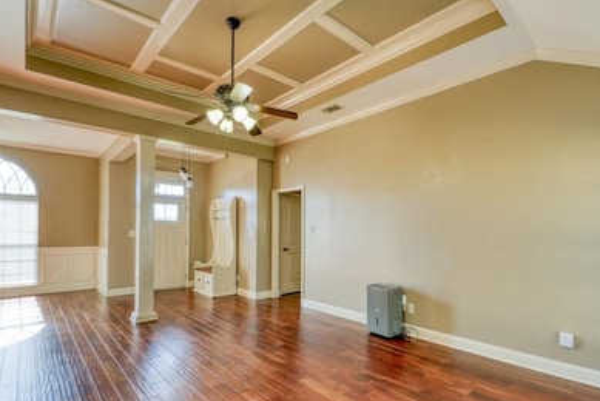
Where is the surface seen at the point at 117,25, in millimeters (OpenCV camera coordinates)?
(-1753, -1666, 3521)

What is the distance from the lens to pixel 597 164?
3.00 m

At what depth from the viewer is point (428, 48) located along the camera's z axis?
11.8 ft

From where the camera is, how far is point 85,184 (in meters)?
7.87

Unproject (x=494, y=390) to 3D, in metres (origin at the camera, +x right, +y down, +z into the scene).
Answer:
(1.69, 1.66, 2.76)

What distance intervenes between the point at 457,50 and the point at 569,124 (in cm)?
126

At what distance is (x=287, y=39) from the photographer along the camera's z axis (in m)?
3.72

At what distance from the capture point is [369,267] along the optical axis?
4.89 metres

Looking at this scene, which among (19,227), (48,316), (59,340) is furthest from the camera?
(19,227)

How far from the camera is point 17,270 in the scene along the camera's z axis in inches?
272

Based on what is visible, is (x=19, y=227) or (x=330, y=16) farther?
(x=19, y=227)

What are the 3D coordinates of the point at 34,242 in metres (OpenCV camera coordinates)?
(-5.44, 0.93, 7.12)

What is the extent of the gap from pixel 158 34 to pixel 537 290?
4599 mm

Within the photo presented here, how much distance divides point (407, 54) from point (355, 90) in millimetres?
821

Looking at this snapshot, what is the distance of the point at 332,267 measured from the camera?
17.9 feet

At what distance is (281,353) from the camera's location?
366 cm

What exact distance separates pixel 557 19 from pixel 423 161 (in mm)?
1890

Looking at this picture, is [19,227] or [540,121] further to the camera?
[19,227]

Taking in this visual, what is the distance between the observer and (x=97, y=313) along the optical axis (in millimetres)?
5520

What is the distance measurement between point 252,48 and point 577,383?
181 inches

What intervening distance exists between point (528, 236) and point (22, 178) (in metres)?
8.88

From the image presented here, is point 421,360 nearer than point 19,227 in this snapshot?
Yes

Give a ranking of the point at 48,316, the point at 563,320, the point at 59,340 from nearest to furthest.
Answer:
1. the point at 563,320
2. the point at 59,340
3. the point at 48,316
